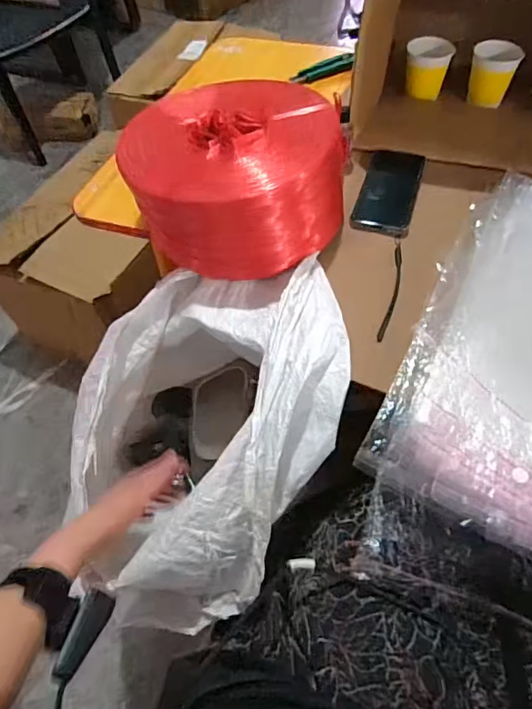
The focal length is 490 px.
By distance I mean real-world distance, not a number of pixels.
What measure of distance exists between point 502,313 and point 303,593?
0.36 metres

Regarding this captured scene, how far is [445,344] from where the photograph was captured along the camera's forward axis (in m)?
0.49

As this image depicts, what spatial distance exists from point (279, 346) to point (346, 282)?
0.450ft

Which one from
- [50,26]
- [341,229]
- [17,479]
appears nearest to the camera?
[341,229]

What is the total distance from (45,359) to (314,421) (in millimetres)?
1132

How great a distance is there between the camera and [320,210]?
59.8cm

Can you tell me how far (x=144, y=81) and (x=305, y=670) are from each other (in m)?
1.45

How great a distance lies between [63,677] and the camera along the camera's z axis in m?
0.45

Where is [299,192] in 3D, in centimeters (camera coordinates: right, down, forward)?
(4.1, -19.3, 56.3)

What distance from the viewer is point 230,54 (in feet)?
3.19

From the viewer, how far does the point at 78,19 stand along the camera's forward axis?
2054 millimetres

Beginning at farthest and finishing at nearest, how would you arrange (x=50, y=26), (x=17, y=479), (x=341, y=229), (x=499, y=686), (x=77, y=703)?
1. (x=50, y=26)
2. (x=17, y=479)
3. (x=77, y=703)
4. (x=341, y=229)
5. (x=499, y=686)

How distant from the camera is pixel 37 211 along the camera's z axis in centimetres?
118.9

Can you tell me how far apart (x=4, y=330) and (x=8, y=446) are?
1.333ft

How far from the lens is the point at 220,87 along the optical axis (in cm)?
64.9

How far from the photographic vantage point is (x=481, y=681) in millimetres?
477

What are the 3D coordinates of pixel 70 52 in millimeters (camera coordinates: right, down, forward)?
(-899, -1396, 2162)

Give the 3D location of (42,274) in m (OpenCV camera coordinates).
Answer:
(-0.512, -0.187, 1.125)

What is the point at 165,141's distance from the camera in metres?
0.59

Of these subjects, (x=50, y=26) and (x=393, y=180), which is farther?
(x=50, y=26)

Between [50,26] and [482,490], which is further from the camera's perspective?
[50,26]

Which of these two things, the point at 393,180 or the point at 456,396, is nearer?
the point at 456,396

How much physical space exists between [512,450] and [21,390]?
1.29 meters
